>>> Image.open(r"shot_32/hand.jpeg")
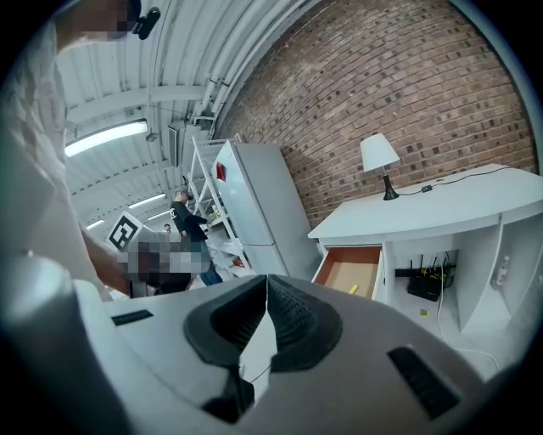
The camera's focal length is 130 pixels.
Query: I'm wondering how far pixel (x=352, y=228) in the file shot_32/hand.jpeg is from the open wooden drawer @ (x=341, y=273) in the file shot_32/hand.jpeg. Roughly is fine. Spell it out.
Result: twenty-eight centimetres
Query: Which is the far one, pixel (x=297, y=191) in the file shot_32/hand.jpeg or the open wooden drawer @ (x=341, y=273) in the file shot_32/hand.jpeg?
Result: pixel (x=297, y=191) in the file shot_32/hand.jpeg
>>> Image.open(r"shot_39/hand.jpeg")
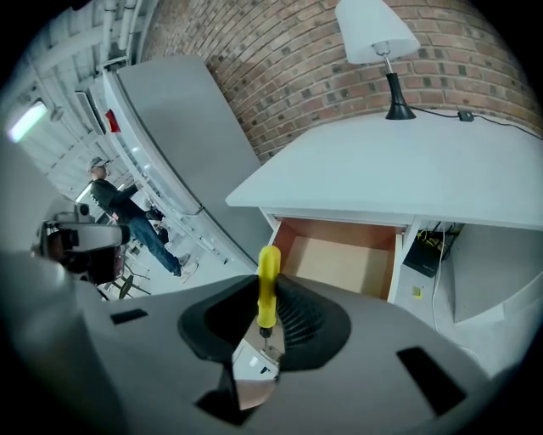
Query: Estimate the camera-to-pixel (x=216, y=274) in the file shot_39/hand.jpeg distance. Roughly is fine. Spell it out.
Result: one hundred eighteen centimetres
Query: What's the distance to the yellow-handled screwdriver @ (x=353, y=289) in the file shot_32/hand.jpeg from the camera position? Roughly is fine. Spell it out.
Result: forty-eight centimetres
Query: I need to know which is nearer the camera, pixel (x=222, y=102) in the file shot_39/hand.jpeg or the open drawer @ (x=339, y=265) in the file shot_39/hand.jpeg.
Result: the open drawer @ (x=339, y=265) in the file shot_39/hand.jpeg
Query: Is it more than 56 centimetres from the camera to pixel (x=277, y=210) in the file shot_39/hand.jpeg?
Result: nope
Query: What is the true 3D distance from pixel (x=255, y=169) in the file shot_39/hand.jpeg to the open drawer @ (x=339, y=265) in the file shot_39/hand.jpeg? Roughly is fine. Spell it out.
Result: seventy-five centimetres
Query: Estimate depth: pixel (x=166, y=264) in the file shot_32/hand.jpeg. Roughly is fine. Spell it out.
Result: sixteen centimetres
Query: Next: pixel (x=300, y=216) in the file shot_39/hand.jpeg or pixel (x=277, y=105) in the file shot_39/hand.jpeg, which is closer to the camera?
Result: pixel (x=300, y=216) in the file shot_39/hand.jpeg
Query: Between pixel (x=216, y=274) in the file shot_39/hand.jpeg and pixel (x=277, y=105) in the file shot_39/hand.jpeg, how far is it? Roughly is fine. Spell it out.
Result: one hundred forty-nine centimetres
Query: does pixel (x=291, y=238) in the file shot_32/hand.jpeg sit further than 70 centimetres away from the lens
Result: yep
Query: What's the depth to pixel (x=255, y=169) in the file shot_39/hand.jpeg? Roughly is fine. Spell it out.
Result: eighty-four centimetres
